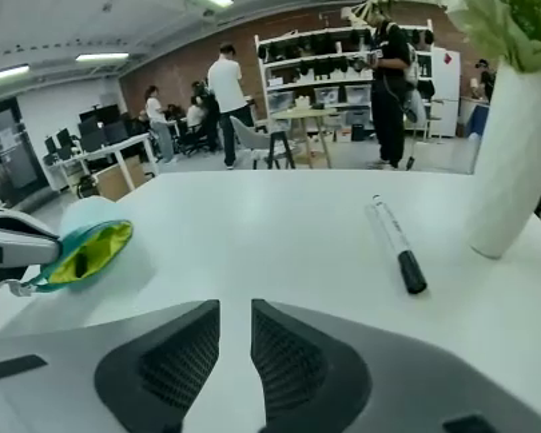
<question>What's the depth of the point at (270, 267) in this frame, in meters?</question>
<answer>About 0.211 meters</answer>
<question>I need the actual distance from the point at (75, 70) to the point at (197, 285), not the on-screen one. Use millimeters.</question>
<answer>About 6274 millimeters</answer>
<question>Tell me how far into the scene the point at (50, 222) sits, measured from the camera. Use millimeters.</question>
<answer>About 2108 millimeters</answer>
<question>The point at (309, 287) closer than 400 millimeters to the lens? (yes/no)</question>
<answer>Yes</answer>
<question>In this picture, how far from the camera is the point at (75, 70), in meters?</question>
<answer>About 2.738 meters</answer>
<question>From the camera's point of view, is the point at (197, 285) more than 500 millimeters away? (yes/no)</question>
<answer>No</answer>
